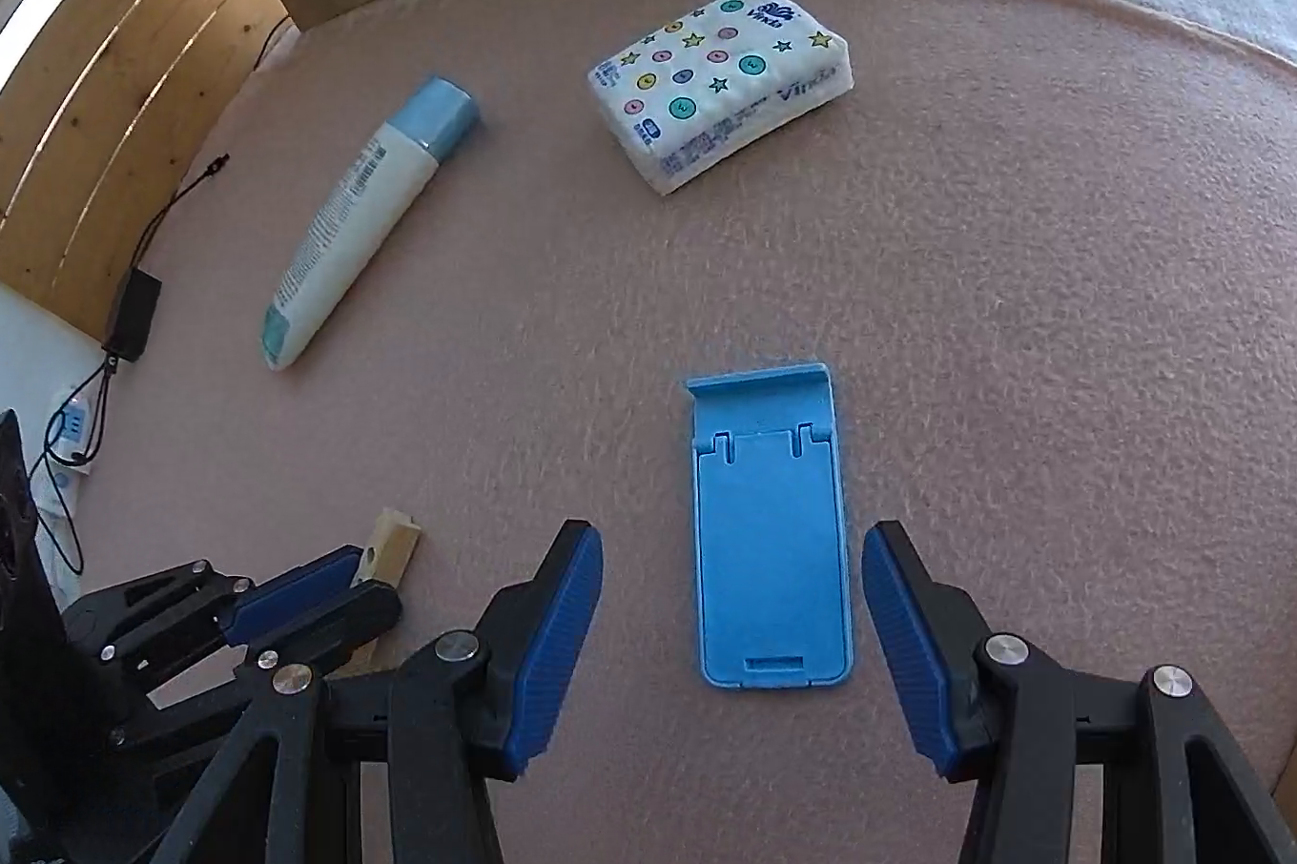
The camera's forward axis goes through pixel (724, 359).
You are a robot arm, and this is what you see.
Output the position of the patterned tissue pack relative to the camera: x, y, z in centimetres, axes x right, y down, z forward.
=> (-0.2, -8.7, 15.7)
